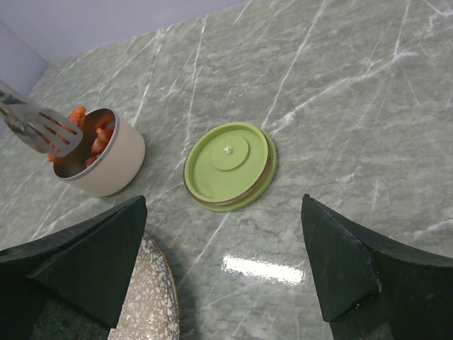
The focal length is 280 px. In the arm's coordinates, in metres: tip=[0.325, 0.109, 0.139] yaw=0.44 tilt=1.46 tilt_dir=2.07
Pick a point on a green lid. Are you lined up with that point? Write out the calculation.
Green lid: pixel (230, 166)
Going straight down, the gripper lands at: (290, 261)
Error right in the picture ≈ -0.054 m
Error up in the picture ≈ 0.106 m
Picture right, in the arm's axes = (cos(yaw), sin(yaw)) = (cos(0.44), sin(0.44)) = (0.905, 0.426)
Picture up, in the arm's axes = (-sin(yaw), cos(yaw)) = (-0.426, 0.905)
Move = error right × picture right + error up × picture up = -0.054 × (0.905, 0.426) + 0.106 × (-0.426, 0.905) = (-0.094, 0.073) m
New position = tip + move = (0.325, 0.109) + (-0.094, 0.073) = (0.231, 0.182) m
Distance to move = √((-0.094)² + 0.073²) = 0.119 m
Lined up (within 0.02 m)? 0.119 ≥ 0.02, so no
